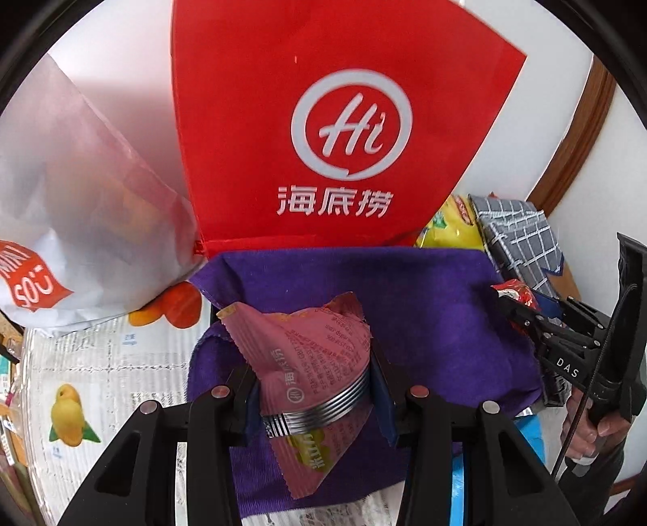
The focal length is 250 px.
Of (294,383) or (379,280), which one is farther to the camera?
(379,280)

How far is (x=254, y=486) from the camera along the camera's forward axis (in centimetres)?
11.5

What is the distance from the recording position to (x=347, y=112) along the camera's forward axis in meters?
0.129

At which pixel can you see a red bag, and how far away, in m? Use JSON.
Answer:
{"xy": [344, 134], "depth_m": 0.143}

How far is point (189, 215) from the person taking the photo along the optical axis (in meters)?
0.224

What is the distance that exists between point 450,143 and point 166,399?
0.310m

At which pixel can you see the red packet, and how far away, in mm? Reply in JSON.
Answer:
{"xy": [516, 293], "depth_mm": 171}

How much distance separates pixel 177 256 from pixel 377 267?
7.87 inches

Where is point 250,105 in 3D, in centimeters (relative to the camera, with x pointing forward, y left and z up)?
(11.3, 3.9, 10.1)

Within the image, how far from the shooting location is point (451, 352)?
9.04 inches

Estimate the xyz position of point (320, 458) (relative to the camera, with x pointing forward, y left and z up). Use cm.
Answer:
(7.8, -0.1, -6.8)

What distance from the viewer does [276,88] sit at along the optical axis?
0.353ft

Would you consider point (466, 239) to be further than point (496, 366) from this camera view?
Yes

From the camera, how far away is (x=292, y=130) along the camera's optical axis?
0.443 feet

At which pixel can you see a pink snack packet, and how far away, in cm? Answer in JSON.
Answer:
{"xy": [307, 364], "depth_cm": 8.7}

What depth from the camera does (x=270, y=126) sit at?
0.424 feet

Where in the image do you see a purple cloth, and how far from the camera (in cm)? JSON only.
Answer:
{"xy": [425, 307], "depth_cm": 25.4}

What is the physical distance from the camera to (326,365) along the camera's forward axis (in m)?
0.088

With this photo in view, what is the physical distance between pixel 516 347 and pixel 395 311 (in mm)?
168

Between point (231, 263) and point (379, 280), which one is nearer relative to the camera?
point (231, 263)

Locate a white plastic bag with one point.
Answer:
(81, 194)

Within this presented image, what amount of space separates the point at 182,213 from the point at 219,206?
0.068 m
